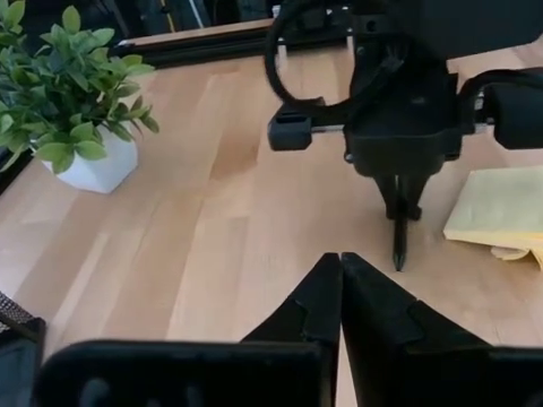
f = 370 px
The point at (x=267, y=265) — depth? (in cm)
about 28.6 cm
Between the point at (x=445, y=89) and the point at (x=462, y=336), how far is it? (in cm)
about 17.2 cm
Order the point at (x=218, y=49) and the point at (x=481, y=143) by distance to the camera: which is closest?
the point at (x=481, y=143)
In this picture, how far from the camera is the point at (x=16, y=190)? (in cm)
about 43.0 cm
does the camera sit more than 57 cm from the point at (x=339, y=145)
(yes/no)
no
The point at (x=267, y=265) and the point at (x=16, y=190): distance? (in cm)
about 32.2 cm
